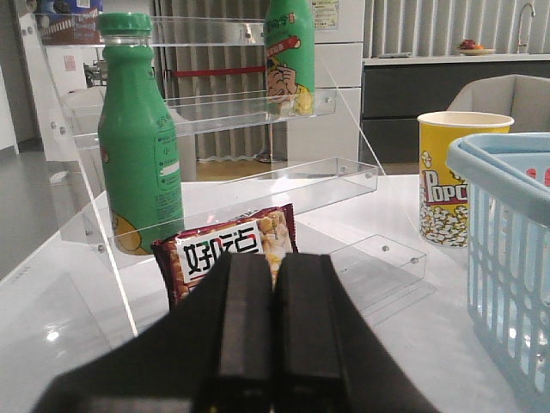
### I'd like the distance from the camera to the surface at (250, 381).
~6.8 cm.

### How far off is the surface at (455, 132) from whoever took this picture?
~53.8 cm.

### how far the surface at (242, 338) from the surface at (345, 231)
~60.6 cm.

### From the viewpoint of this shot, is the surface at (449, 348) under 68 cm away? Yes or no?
Yes.

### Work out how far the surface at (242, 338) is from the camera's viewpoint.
~7.7 cm.

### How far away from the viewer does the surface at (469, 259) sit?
~41.1 cm.

